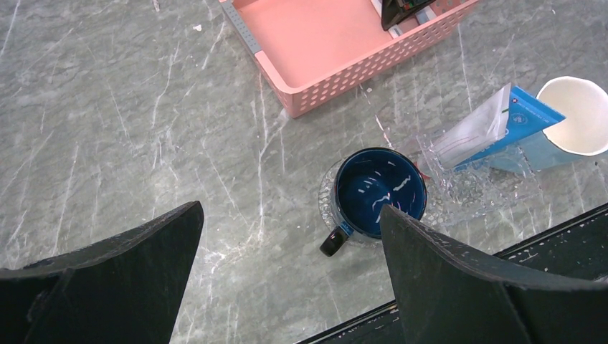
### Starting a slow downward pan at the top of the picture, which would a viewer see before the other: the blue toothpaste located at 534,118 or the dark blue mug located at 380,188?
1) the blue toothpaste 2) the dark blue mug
1

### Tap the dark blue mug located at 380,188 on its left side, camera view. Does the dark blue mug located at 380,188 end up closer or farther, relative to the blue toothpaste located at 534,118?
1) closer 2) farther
1

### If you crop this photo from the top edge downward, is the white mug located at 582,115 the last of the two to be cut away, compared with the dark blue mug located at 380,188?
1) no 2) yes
1

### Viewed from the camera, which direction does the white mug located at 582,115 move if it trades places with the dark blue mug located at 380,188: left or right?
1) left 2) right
1

